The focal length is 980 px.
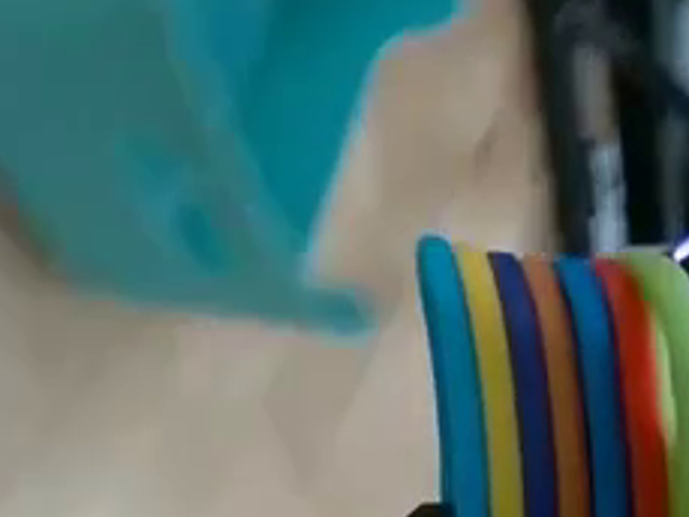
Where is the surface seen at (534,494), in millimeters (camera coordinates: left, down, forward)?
(-16, 20, 81)

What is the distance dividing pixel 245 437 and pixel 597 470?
0.20 meters

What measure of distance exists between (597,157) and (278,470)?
1.800 feet

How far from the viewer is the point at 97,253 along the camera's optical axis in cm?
19.4

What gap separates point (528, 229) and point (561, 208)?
9.4 centimetres

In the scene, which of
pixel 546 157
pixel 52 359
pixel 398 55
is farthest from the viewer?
pixel 546 157

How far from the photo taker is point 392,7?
28.8 cm

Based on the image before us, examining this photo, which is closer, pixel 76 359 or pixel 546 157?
pixel 76 359

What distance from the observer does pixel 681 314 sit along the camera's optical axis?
0.09m

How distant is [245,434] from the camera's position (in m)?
0.28

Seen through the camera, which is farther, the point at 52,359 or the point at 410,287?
the point at 410,287

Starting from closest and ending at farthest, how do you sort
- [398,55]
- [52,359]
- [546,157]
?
[52,359] → [398,55] → [546,157]

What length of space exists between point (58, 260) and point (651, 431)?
0.15 m

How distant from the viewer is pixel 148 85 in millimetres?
153

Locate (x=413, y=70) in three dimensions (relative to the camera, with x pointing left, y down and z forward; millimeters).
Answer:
(-31, -80, 430)

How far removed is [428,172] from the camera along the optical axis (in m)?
0.45

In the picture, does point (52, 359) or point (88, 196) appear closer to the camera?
point (88, 196)

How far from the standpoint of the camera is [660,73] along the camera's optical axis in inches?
25.81

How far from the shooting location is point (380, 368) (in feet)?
1.25

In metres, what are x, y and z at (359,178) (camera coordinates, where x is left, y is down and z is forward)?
(-0.007, -0.029, 0.368)

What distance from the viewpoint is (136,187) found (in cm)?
17.2

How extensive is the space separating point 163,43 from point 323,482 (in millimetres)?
208

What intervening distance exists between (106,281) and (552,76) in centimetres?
53.0
